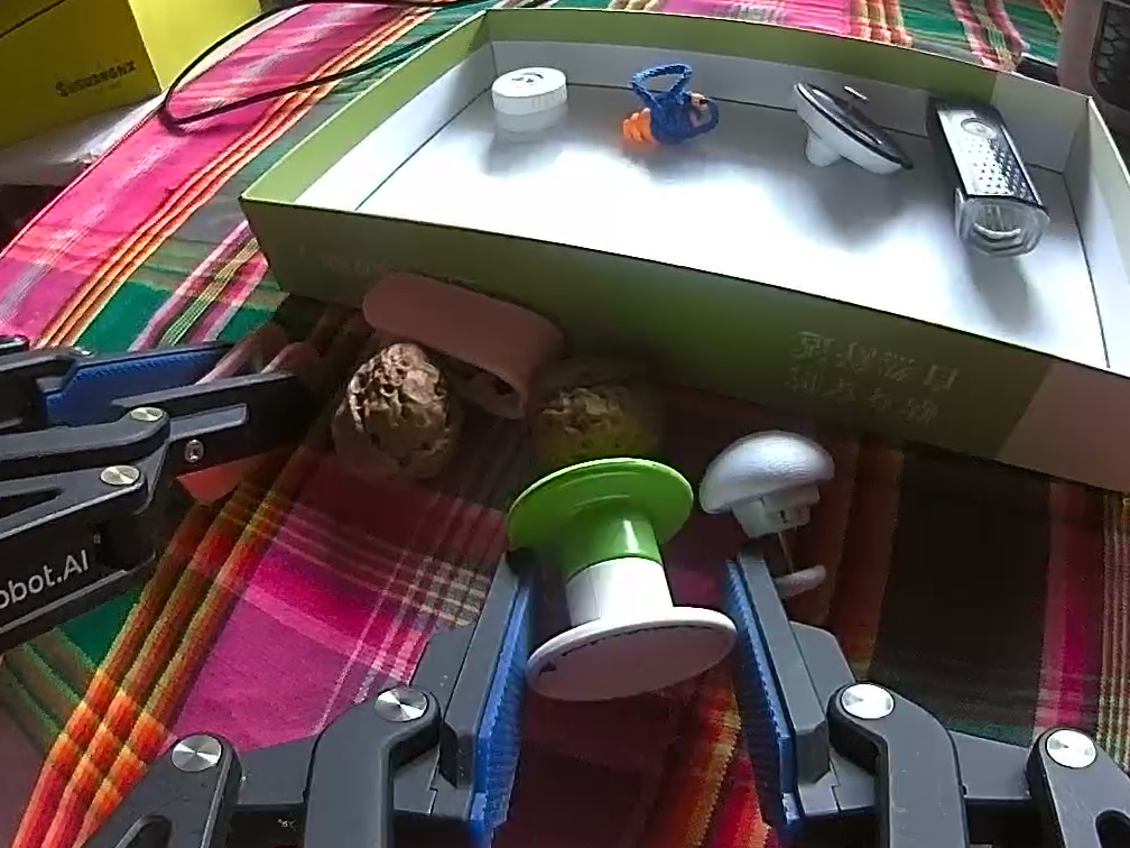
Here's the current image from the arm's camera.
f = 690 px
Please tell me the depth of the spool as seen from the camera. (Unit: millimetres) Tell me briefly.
It's 102 mm away.

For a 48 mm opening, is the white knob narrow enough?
yes

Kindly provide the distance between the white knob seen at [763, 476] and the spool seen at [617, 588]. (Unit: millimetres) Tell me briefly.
Around 33 mm.

